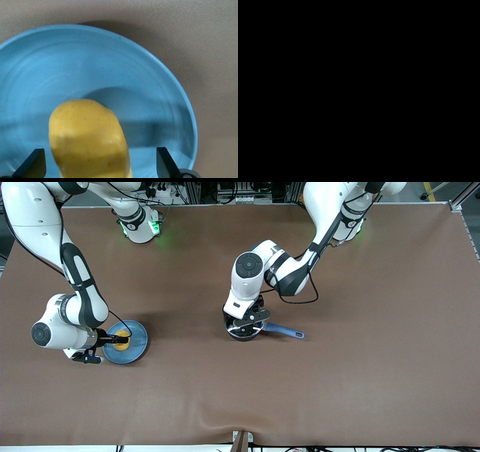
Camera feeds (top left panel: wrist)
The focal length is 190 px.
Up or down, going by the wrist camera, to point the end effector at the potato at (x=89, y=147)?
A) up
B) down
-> A
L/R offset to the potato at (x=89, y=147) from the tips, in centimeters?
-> left: 0.7 cm
